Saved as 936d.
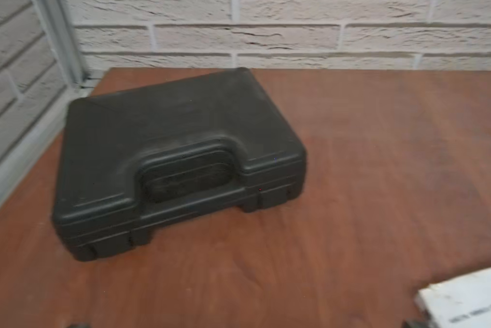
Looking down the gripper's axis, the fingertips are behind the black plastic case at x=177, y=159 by 21.5 cm.
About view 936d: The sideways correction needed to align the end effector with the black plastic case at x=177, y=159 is 7.1 cm left.
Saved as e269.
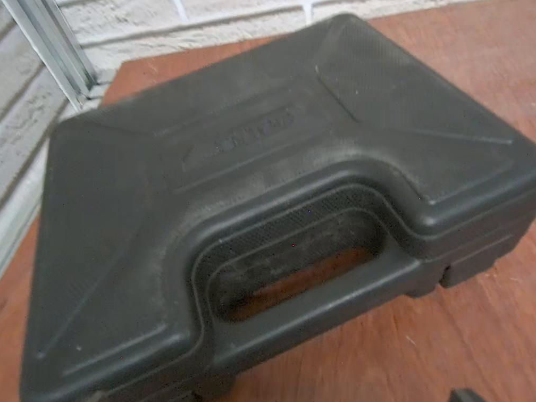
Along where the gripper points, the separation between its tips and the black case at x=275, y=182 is 9.6 cm.
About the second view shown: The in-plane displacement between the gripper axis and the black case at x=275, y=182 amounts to 0.3 cm left and 1.5 cm up.
